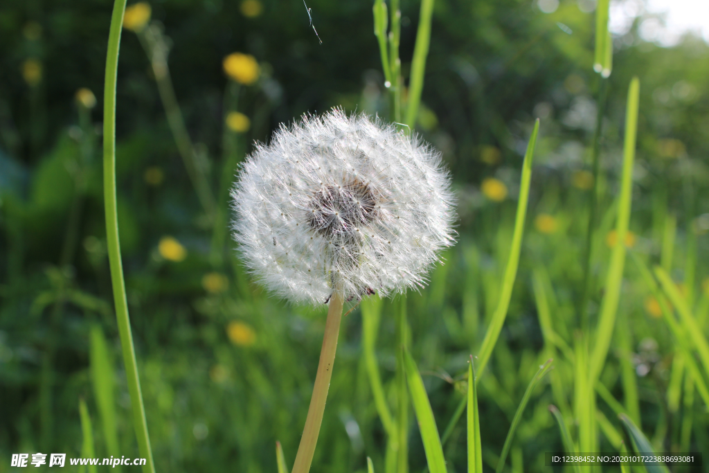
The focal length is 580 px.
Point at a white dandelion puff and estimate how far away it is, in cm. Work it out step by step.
Pixel: (342, 208)
Edges: (237, 215), (452, 202)
Apparent size = √((452 − 237)² + (215 − 202)²) = 215 px
Actual size ≈ 4.5 cm
Depth = focal length × actual size ÷ apparent size = 580 × 4.5 ÷ 215 = 12.1 cm
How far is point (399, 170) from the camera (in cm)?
12.5
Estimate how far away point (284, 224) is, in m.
0.122
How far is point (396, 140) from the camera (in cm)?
12.1
